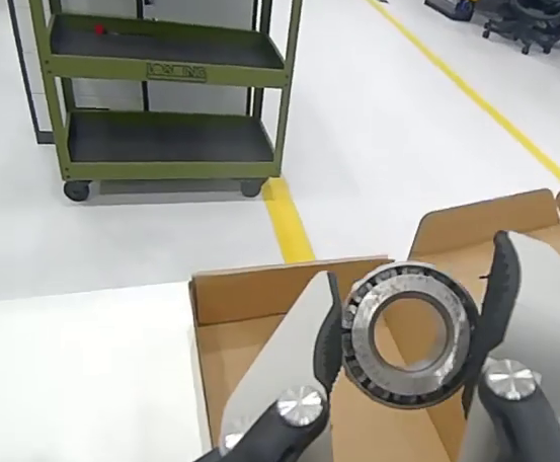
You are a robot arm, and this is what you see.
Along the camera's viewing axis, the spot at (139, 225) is 1.569 m out.
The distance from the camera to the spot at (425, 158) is 2.046 m.
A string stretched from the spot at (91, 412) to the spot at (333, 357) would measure 0.400 m.
